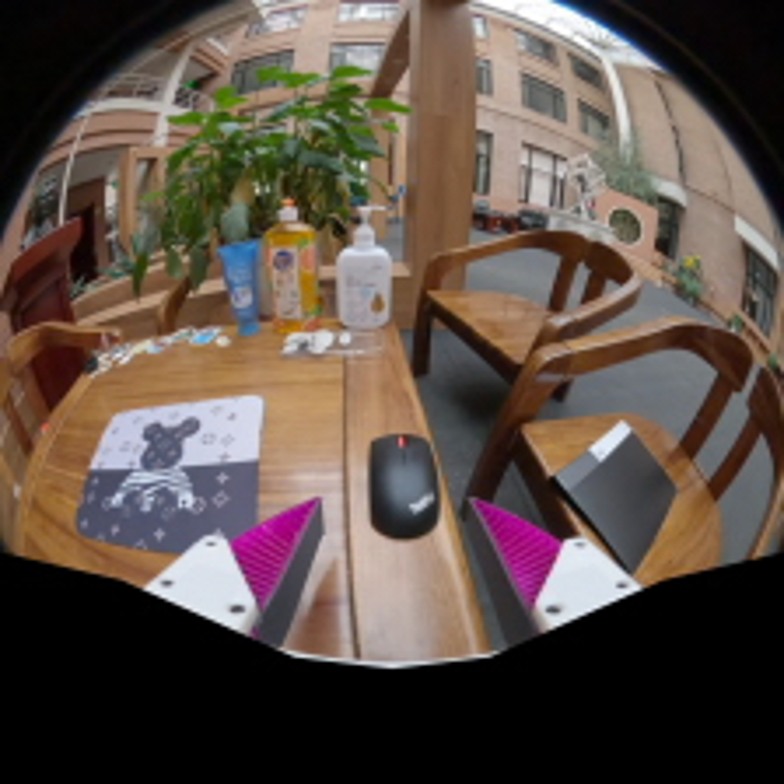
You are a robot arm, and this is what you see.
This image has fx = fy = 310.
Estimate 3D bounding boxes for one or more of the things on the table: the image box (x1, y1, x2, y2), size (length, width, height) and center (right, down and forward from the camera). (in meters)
1. black computer mouse: [368, 434, 441, 539], [0.087, 0.055, 0.027], [0.009, 0.077, 0.243] m

